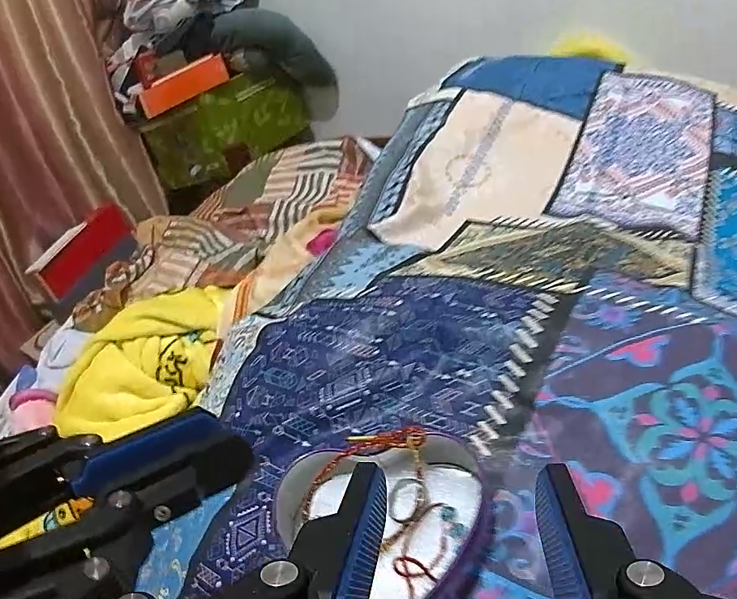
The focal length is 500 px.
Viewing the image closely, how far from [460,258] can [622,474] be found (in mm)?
269

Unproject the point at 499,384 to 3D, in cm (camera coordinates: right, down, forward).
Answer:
(7.2, 4.7, 26.9)

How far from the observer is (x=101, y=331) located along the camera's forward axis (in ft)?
1.694

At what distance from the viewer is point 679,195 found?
1.541ft

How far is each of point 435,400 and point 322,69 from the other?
1.583 m

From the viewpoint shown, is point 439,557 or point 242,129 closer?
point 439,557

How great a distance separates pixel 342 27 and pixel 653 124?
50.33 inches

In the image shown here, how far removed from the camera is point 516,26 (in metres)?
1.236

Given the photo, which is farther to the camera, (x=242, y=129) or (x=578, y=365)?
(x=242, y=129)

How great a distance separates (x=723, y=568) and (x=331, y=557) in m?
0.197

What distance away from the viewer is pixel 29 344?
1136 millimetres

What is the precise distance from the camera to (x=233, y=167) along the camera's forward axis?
1.265 m

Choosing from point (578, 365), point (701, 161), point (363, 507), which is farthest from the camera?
point (701, 161)

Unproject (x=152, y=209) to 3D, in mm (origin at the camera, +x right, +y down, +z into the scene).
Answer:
(-822, -351, 1758)

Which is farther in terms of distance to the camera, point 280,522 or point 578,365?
point 578,365

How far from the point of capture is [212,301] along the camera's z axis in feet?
1.818

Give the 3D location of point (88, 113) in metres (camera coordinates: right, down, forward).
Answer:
(-1.037, -0.691, 1.532)

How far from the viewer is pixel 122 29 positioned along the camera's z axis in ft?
5.570

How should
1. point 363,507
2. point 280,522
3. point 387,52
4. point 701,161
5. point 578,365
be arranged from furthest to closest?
point 387,52 → point 701,161 → point 578,365 → point 280,522 → point 363,507

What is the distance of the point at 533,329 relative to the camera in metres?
0.280

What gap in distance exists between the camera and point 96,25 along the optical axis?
157.1cm

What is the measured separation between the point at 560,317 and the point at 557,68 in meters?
0.535

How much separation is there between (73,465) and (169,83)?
1.491 meters
